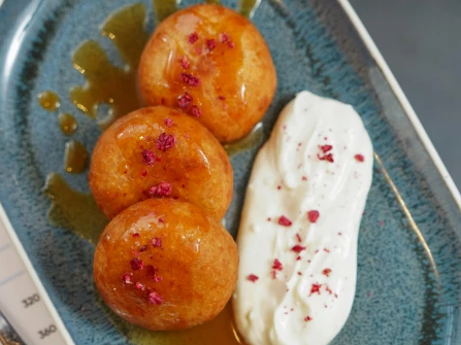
Edge to edge, the fried dough ball at (165, 265) spans 6 cm.
Measured along its longest side, the golden brown doughnut at (160, 163) is about 6 cm.
